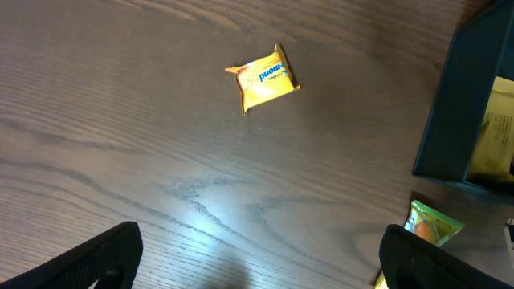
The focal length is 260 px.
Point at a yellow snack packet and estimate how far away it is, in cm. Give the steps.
Pixel: (263, 76)
Edge pixels: (240, 89), (288, 66)
Apparent size = sqrt((288 - 240)^2 + (89 - 66)^2) = 53 px
True size ≈ 6.1 cm
Depth = focal length * true size / apparent size = 260 * 6.1 / 53 = 29.9 cm
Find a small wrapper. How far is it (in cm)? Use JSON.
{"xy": [432, 225], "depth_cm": 28.1}
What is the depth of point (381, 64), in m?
0.316
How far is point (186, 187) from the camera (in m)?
0.329
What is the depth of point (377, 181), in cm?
31.2
